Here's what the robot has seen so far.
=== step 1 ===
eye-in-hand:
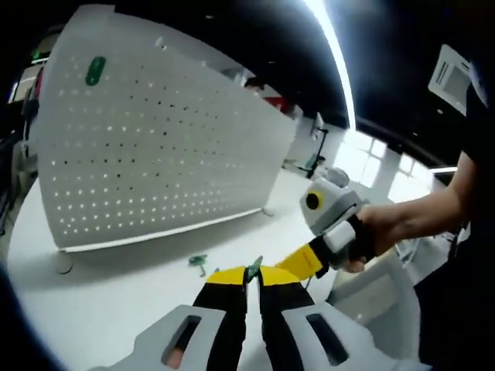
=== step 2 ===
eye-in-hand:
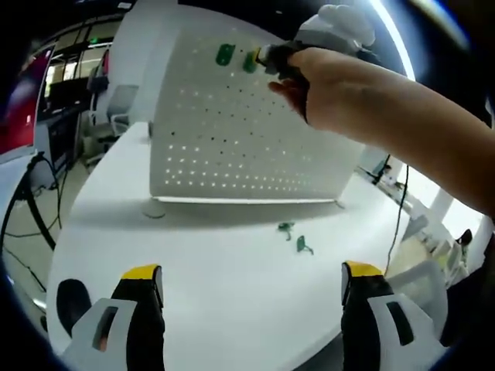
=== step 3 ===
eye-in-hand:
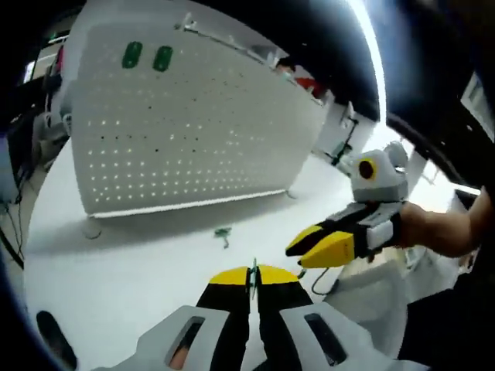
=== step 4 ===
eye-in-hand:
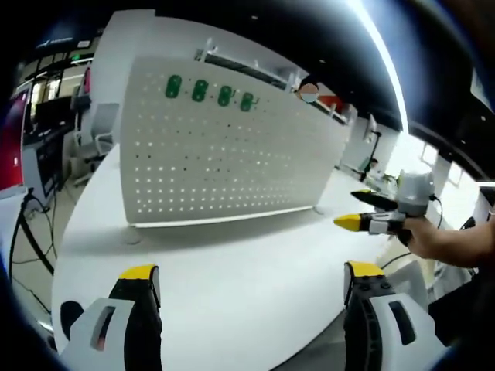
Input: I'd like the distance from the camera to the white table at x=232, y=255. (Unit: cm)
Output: ~35.2 centimetres
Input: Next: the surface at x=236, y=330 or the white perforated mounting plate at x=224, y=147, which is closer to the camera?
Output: the surface at x=236, y=330
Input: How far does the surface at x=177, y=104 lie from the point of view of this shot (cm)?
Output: ~24.9 centimetres
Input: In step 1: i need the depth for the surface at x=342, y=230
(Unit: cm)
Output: ~13.3 centimetres
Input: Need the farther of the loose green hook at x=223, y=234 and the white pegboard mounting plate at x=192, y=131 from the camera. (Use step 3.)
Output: the loose green hook
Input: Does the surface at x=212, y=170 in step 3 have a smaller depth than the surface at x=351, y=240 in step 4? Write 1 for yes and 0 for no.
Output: 1
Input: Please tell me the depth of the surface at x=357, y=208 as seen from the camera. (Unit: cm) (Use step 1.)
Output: ~17.7 centimetres
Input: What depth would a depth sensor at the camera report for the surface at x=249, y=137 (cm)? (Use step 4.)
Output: ~36.6 centimetres
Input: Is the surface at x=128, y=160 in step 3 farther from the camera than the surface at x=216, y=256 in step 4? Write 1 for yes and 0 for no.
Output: 0
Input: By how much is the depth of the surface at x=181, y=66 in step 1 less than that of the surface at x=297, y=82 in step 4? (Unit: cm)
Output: 220.2 centimetres
